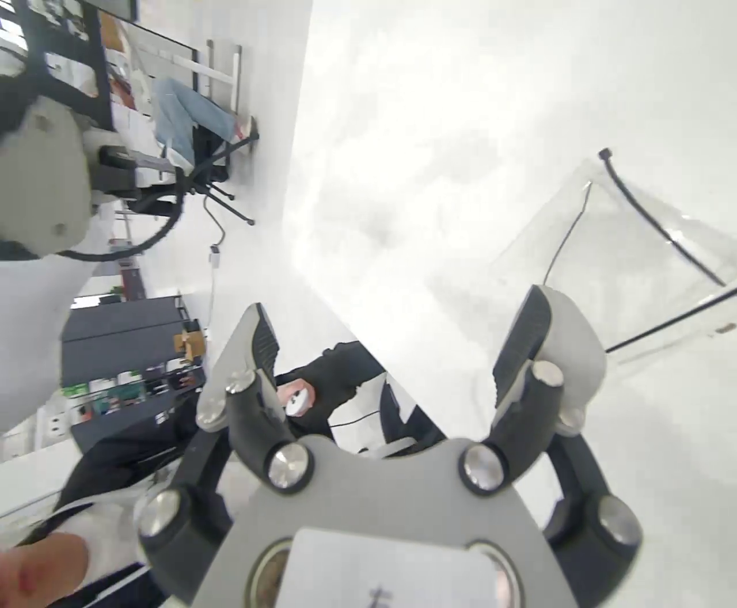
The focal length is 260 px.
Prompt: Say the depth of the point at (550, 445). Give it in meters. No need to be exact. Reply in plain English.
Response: The distance between the camera and the point at (550, 445) comes out to 0.08 meters.

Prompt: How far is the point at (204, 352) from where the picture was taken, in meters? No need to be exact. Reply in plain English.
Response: The point at (204, 352) appears at a camera distance of 4.43 meters.

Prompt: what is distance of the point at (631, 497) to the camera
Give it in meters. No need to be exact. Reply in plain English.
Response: From where the picture was taken, the point at (631, 497) is about 0.17 meters away.

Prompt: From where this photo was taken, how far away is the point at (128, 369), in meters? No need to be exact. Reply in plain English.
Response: In this image, the depth of the point at (128, 369) is roughly 3.72 meters.

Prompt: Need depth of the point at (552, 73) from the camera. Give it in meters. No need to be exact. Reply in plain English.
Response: The point at (552, 73) is at a depth of 0.17 meters.

